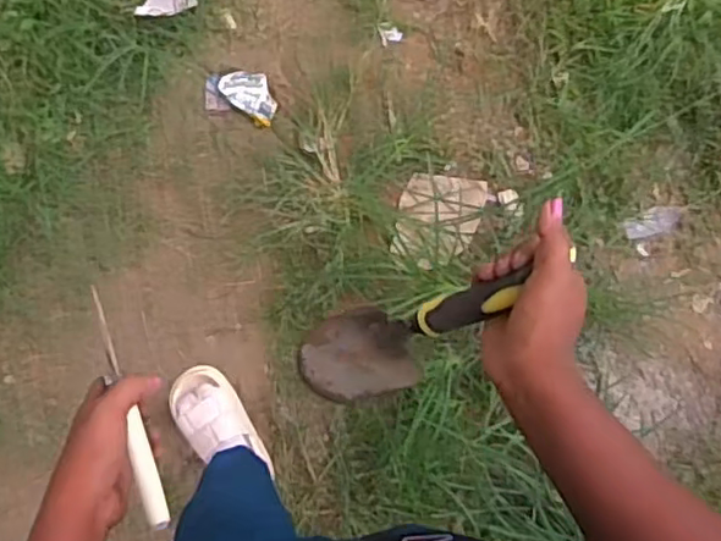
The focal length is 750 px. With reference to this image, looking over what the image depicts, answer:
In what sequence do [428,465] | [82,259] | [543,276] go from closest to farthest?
[543,276]
[428,465]
[82,259]

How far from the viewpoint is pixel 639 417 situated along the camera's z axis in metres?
1.266

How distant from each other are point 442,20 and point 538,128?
11.67 inches

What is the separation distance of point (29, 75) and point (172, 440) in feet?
2.387

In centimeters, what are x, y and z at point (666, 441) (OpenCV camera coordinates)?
(51.3, 28.7, 126.5)

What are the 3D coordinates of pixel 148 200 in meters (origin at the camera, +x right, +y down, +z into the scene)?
(-0.386, -0.127, 1.354)

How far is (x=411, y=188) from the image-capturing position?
1.370m

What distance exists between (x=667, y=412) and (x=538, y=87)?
0.630 m

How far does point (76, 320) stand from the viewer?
1301mm

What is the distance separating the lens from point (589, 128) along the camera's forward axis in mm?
1376

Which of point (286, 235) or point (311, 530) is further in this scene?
point (286, 235)

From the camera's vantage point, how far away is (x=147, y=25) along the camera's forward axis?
1429 millimetres

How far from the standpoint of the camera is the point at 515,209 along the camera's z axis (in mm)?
1332

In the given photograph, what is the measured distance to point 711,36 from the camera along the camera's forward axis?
1.383 meters

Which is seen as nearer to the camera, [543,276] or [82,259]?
[543,276]

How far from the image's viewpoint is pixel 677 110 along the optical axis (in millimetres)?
1362

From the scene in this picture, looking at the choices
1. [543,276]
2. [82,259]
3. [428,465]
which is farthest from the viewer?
[82,259]

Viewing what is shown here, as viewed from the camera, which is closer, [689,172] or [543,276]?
[543,276]

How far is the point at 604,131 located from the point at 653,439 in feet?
1.799

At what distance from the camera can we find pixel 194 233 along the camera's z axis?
1363 mm

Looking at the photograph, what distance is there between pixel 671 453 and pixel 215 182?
91.5 centimetres

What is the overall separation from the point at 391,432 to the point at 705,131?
77.5 centimetres

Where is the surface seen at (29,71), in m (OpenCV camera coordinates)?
(-0.615, -0.370, 1.384)
